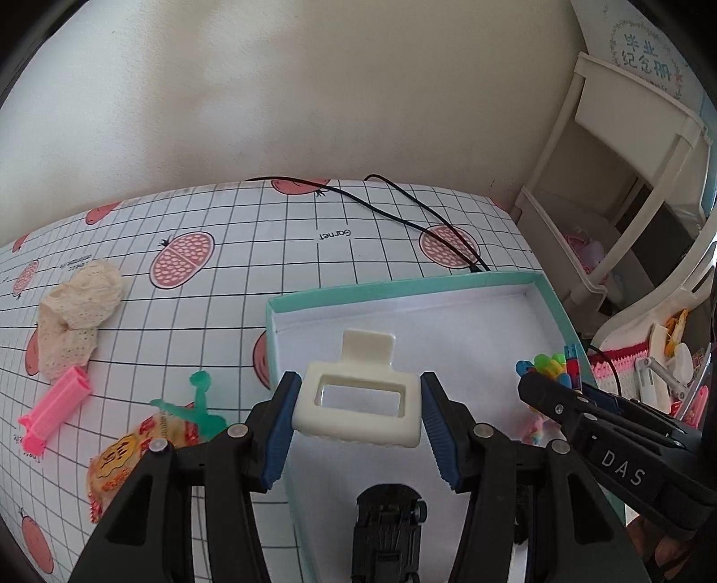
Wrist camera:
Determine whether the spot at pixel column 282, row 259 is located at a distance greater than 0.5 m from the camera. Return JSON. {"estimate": false}
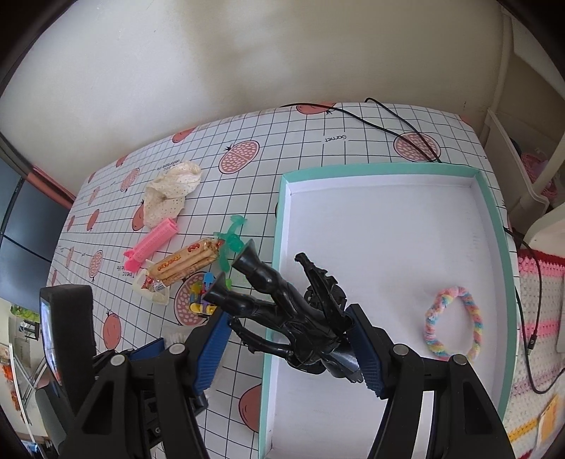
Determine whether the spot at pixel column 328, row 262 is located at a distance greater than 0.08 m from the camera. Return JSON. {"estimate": true}
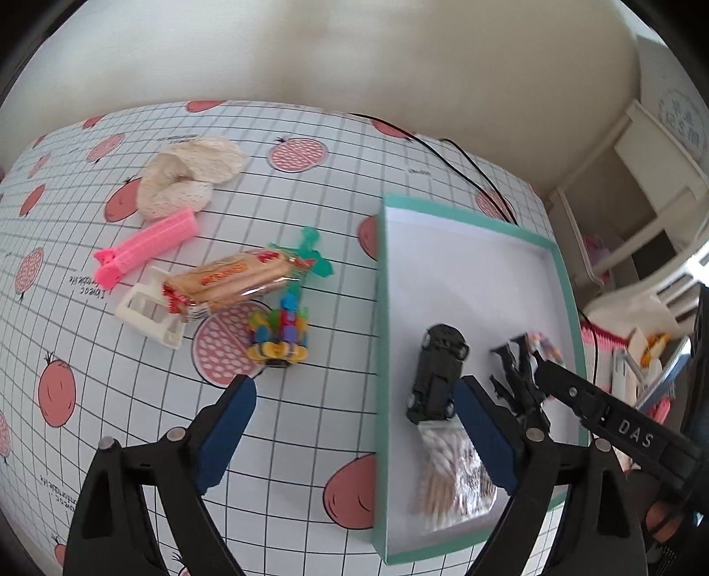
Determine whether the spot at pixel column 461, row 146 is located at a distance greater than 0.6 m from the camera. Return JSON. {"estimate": false}
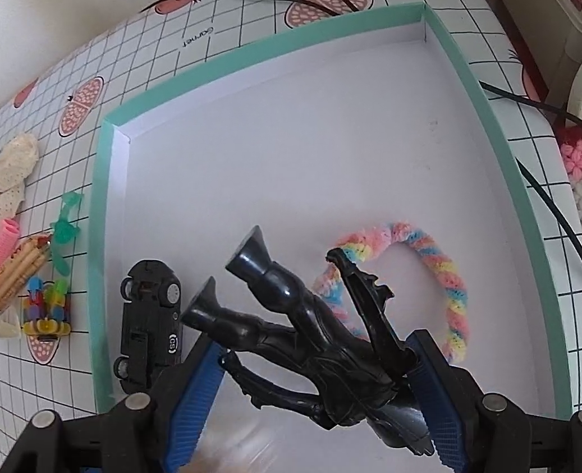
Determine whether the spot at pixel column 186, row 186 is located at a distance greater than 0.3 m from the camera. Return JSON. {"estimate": false}
